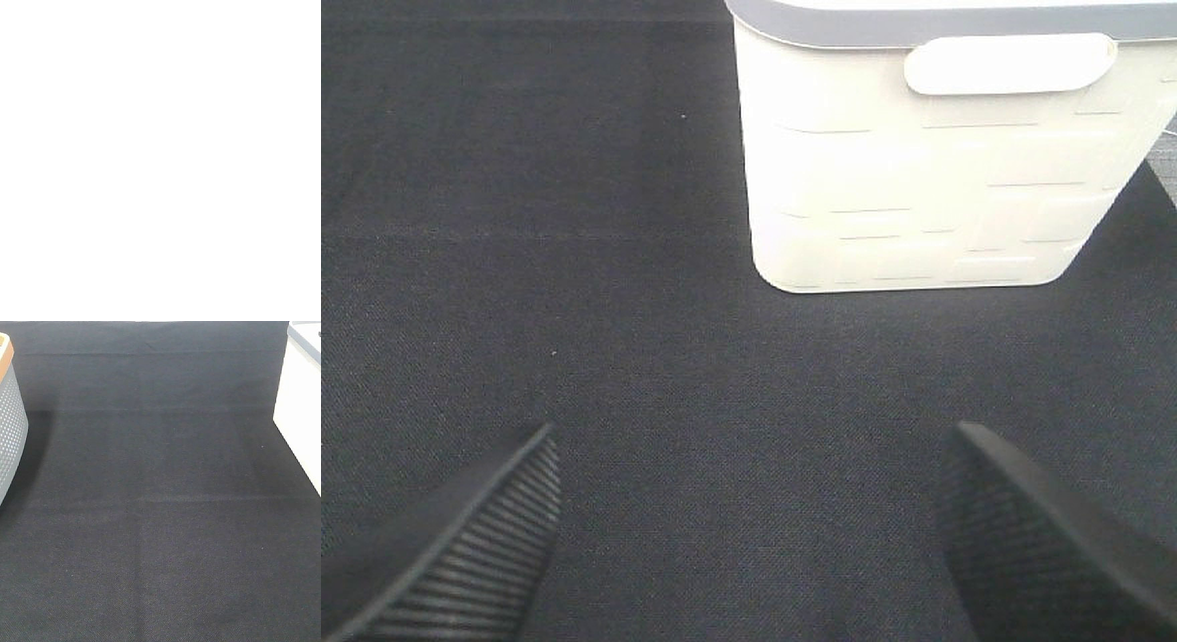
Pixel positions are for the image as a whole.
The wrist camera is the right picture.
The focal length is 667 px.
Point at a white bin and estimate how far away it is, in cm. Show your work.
Location: (943, 148)
Endpoints: (744, 146), (1151, 146)
Size in pixels = 1151 − 744 = 407 px
Physical size ≈ 19.7 cm
Depth = focal length × physical size ÷ size in pixels = 667 × 19.7 ÷ 407 = 32.3 cm
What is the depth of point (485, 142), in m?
0.513
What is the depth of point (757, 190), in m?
0.363
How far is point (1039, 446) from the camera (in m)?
0.361
